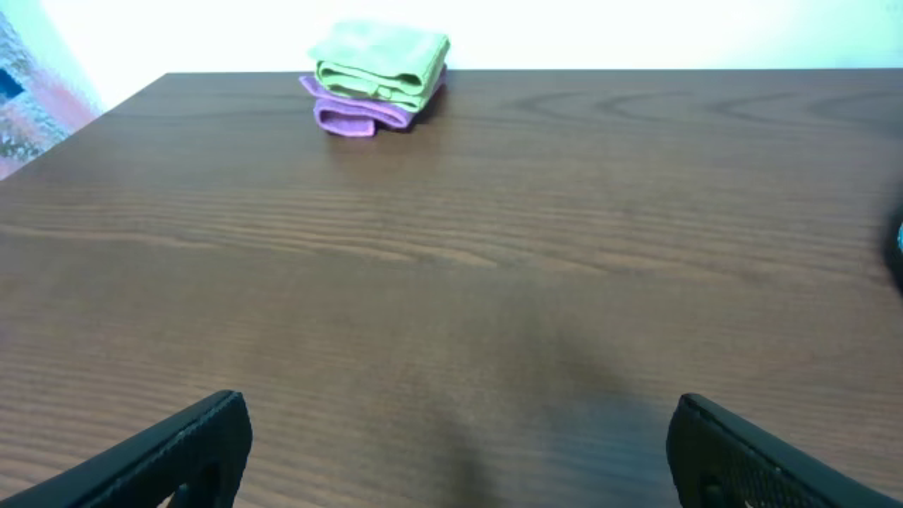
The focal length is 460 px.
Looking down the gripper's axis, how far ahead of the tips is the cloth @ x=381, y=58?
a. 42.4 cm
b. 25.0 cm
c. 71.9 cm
a
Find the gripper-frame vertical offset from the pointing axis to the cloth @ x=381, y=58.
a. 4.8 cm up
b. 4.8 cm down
a
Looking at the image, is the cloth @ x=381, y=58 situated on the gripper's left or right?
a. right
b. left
b
